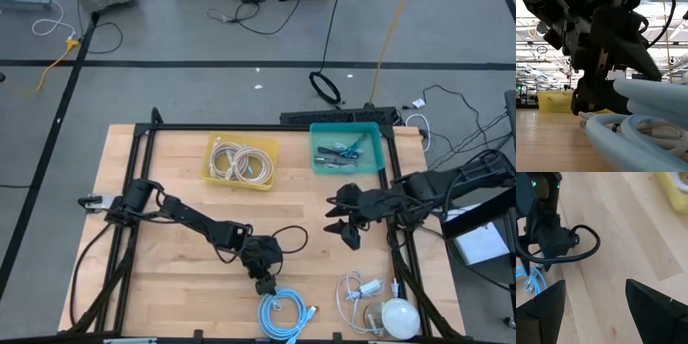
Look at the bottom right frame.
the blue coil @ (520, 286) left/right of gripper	Left.
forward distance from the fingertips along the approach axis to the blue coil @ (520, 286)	273 mm.
